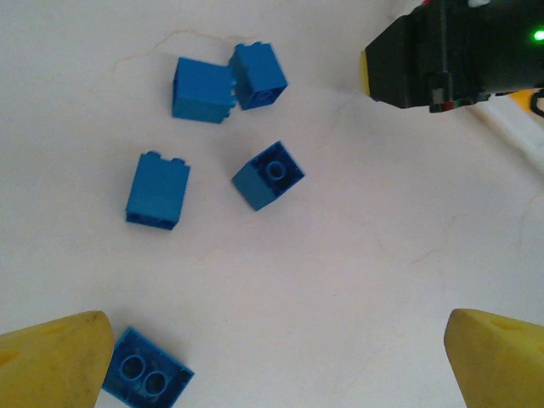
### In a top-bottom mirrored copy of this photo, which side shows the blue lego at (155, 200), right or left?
left

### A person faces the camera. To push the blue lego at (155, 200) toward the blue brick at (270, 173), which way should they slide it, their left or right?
left

